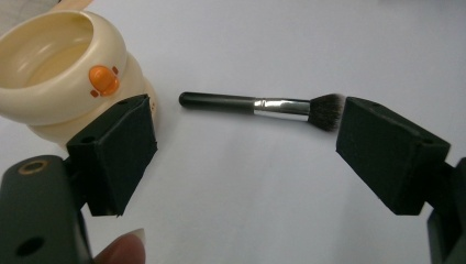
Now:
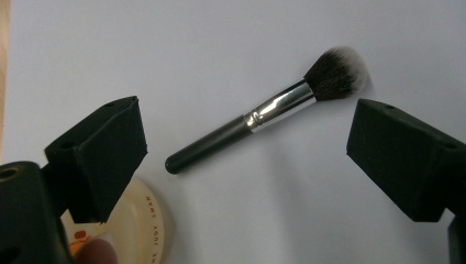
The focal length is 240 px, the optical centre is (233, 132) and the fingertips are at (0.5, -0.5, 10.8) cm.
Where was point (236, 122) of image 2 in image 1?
[247, 98]
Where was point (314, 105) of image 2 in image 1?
[305, 122]
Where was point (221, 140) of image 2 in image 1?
[230, 102]
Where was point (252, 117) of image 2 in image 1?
[260, 101]
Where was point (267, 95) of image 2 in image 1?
[278, 94]
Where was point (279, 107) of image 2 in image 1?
[282, 108]
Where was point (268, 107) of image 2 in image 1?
[275, 102]
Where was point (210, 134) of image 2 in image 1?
[224, 95]
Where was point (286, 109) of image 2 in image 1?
[286, 111]
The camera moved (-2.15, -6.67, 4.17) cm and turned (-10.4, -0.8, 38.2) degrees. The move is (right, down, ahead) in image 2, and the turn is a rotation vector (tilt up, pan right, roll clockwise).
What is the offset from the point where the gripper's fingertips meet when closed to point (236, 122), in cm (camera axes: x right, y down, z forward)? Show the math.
In image 1: (247, 98)
Lens distortion: small
With the camera's turn undone = (247, 98) rotated by (10.4, 0.8, -38.2) degrees = (211, 53)
Shift in y = 53 - 122 = -69 px
Pixels from centre = 53 - 132 = -79 px
Depth = (focal length * move down - pixels from centre * move ahead) / shift = (240 * (-6.67) - (-79) * 4.17) / (-69) = (-1600.8 - (-329.43)) / (-69) = -1271.37 / (-69) = 18.4 cm
Right of the camera = (x - centre x) * depth / focal length = (236 - 233) * 18.4 / 240 = 0.2 cm
Down from the camera = (y - centre y) * depth / focal length = (122 - 132) * 18.4 / 240 = -0.8 cm
Offset = (right, down, depth) - fingertips = (0.2, -0.8, 18.4) - (0.5, -0.5, 10.8) = (-0.3, -0.3, 7.6) cm
Would closing now pinch that exact spot? no
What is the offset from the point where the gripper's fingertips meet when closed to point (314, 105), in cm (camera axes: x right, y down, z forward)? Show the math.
In image 1: (305, 122)
Lens distortion: small
With the camera's turn undone = (305, 122) rotated by (10.4, 0.8, -38.2) degrees = (274, 35)
Shift in y = 35 - 105 = -70 px
Pixels from centre = 35 - 132 = -97 px
Depth = (focal length * move down - pixels from centre * move ahead) / shift = (240 * (-6.67) - (-97) * 4.17) / (-70) = (-1600.8 - (-404.49)) / (-70) = -1196.31 / (-70) = 17.1 cm
Right of the camera = (x - centre x) * depth / focal length = (314 - 233) * 17.1 / 240 = 5.8 cm
Down from the camera = (y - centre y) * depth / focal length = (105 - 132) * 17.1 / 240 = -1.9 cm
Offset = (right, down, depth) - fingertips = (5.8, -1.9, 17.1) - (0.5, -0.5, 10.8) = (5.3, -1.4, 6.3) cm
Would closing now pinch that exact spot? no
